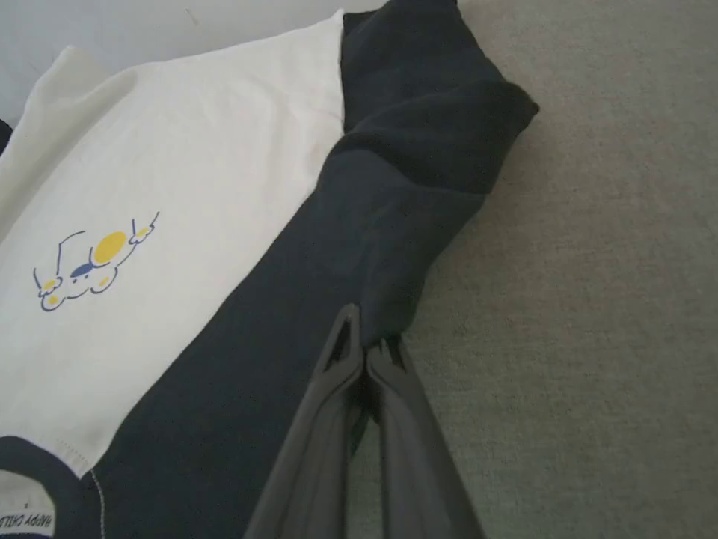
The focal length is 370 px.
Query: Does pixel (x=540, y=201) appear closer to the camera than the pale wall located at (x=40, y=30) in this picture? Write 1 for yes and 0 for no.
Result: 1
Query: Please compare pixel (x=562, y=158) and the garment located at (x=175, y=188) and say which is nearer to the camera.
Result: pixel (x=562, y=158)
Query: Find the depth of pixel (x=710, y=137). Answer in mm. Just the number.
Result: 185
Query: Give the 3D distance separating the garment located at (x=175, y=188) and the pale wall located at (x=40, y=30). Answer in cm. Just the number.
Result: 44.3
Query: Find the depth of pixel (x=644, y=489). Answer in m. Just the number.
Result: 0.126
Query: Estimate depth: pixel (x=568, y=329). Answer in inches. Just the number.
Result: 6.0
